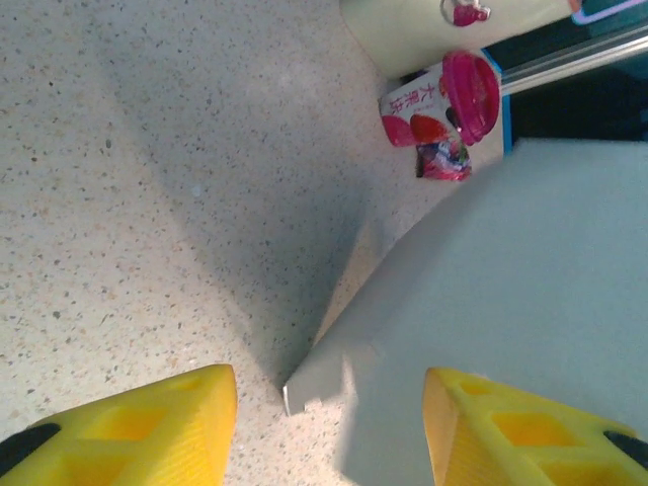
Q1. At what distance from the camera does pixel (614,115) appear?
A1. 29.0 in.

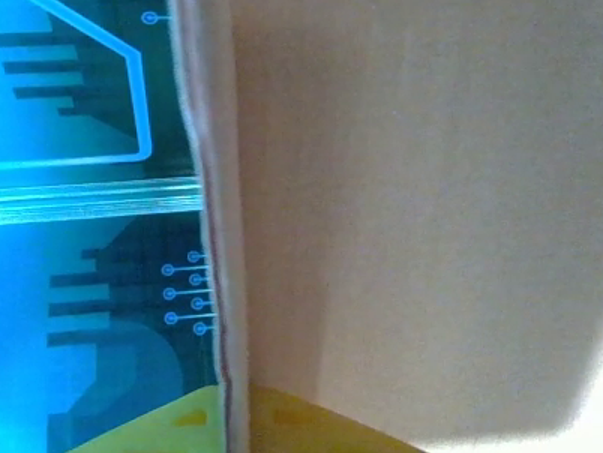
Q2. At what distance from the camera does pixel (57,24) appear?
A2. 23.1 in.

